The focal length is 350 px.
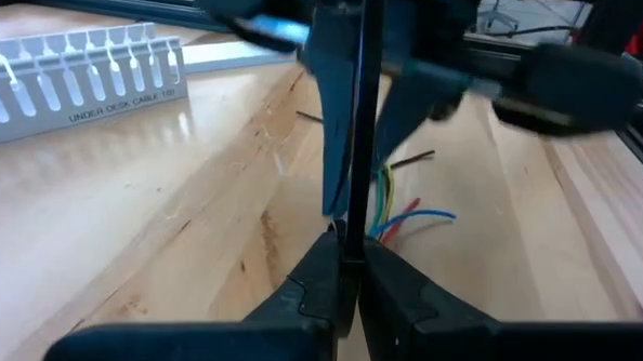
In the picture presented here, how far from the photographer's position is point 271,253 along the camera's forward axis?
0.558 feet

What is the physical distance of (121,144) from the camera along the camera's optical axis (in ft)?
0.765

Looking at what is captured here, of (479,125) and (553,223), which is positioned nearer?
(553,223)

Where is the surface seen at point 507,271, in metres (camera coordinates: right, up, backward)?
(0.092, -0.045, -0.173)

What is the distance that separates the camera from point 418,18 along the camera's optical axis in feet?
0.392

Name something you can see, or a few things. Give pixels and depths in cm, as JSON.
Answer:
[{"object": "black ziptie strap", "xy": [348, 234], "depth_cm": 9.3}]

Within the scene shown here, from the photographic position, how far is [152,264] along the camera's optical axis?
0.159 meters

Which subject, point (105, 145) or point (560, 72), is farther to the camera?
point (105, 145)

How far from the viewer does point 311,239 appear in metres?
0.179

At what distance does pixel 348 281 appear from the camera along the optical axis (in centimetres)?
9.0

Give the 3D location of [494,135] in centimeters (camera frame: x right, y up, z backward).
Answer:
(14.0, 3.6, -28.7)

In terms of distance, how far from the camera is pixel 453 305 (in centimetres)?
6.3

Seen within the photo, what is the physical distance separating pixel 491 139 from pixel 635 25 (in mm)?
217

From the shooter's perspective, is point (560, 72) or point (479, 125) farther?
point (479, 125)

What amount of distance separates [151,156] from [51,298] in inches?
4.18

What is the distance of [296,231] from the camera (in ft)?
0.600

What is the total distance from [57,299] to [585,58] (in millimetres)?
225
